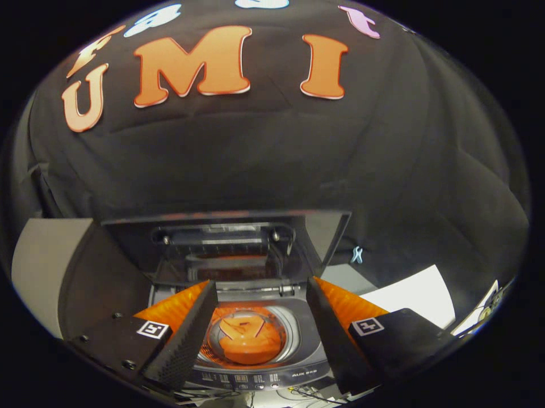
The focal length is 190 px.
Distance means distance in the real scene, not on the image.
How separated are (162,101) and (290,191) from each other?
63.0cm

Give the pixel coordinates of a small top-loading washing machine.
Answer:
(311, 340)

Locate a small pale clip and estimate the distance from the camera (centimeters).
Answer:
[356,254], 123.2 centimeters

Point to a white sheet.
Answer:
[414, 298]

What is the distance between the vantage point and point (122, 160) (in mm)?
533

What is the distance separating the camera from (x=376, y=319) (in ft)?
0.219

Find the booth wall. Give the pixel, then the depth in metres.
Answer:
(262, 159), 0.646 metres

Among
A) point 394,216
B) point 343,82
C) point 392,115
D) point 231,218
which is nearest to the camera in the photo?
point 231,218

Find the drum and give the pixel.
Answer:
(247, 338)

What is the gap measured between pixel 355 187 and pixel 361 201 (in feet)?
0.379

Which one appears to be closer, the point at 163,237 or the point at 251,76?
the point at 163,237

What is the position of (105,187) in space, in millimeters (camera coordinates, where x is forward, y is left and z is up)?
(594, 758, 98)

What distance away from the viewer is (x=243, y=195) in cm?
74.6

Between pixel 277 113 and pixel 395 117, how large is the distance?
50.1cm

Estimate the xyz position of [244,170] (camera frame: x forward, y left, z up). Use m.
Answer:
(0.666, 0.102, 0.143)

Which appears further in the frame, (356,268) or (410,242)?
(356,268)

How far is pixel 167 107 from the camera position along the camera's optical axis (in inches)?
17.59

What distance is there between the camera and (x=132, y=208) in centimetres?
70.0

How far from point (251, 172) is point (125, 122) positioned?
1.753 feet

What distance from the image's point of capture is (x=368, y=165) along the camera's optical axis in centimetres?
72.4

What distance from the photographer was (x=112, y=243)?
8.23 inches

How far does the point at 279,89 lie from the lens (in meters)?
0.475
